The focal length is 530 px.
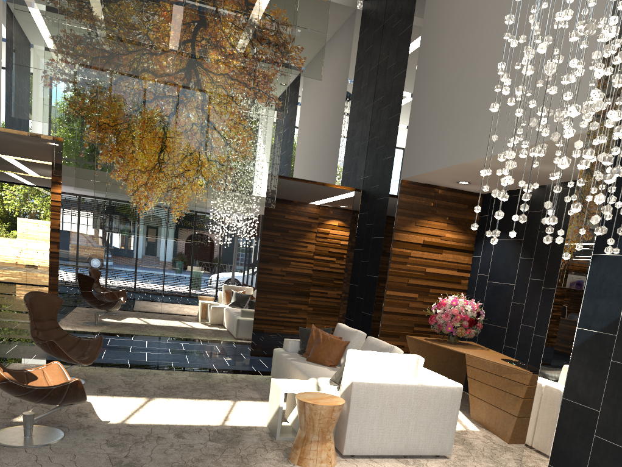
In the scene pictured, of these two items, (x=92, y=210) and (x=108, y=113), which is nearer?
(x=108, y=113)

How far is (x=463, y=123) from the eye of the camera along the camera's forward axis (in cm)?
615

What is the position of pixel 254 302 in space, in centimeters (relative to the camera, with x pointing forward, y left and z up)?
(818, 88, -105)

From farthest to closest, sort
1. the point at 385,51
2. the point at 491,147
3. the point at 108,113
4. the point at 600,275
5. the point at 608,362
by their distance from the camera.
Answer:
the point at 385,51 → the point at 108,113 → the point at 491,147 → the point at 600,275 → the point at 608,362

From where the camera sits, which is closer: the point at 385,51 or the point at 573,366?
the point at 573,366

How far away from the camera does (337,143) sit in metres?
8.63

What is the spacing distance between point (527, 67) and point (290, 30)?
17.4 feet

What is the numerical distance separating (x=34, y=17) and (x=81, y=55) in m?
0.58

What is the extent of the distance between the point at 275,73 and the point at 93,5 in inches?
86.3

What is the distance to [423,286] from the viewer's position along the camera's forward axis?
7508 mm

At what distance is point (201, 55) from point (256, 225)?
2345mm

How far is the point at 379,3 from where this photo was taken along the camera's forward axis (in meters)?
8.86

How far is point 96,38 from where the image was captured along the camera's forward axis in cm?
681

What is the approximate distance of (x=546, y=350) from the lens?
13.9 ft

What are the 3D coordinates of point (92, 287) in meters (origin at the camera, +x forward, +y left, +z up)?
(7.52, 3.12, -0.76)

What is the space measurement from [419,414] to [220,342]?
4.46m

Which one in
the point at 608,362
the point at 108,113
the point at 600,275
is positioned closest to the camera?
the point at 608,362

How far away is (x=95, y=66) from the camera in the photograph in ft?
22.3

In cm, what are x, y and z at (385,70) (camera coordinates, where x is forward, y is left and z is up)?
(851, -110, 232)

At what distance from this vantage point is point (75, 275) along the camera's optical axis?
24.5ft

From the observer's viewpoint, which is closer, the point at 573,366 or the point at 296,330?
the point at 573,366

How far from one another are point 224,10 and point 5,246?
11569 mm

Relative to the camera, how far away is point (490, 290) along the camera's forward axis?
7.17 meters
